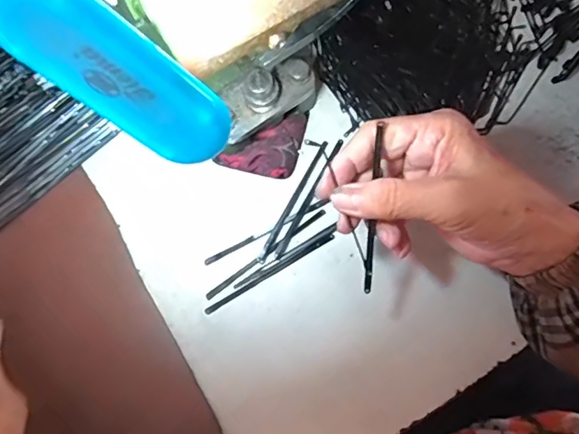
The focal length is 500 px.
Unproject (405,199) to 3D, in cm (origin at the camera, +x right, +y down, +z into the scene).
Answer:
(6.1, -0.9, 25.8)

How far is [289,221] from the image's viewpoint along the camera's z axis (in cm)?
34.8

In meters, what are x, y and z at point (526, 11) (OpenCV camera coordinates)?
(0.189, -0.164, 0.389)

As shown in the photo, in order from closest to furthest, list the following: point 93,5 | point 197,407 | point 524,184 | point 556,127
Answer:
point 93,5 < point 524,184 < point 197,407 < point 556,127

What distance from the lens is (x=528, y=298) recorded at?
306 mm

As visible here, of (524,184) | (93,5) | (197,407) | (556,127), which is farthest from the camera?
(556,127)

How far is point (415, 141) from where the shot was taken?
0.907ft

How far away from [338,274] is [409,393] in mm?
89

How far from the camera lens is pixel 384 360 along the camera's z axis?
0.33 meters

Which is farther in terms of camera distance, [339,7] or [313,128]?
[313,128]

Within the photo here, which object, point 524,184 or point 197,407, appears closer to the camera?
point 524,184

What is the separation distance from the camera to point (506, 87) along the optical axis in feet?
1.22

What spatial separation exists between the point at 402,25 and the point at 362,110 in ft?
0.25

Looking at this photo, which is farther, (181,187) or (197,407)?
(181,187)

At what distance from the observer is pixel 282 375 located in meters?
0.33

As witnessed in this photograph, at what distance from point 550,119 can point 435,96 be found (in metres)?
0.09

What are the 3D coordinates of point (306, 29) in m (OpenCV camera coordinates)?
(0.010, -0.106, 0.279)

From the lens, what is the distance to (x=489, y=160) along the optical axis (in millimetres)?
262

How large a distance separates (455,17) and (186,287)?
28.9 centimetres

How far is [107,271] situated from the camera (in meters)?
0.35

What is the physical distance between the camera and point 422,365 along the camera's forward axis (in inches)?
12.84

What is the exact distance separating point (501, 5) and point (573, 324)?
0.835ft
